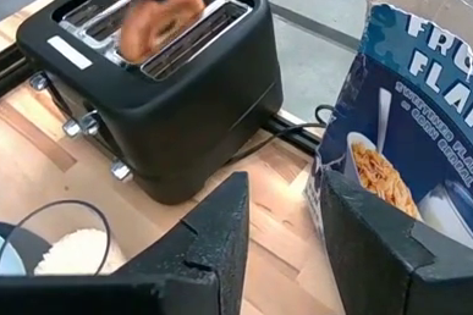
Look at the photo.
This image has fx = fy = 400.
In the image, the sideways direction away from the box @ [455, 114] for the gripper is left.
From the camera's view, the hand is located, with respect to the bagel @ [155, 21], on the right.
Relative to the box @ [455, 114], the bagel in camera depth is farther.
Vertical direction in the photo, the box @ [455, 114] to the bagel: up.
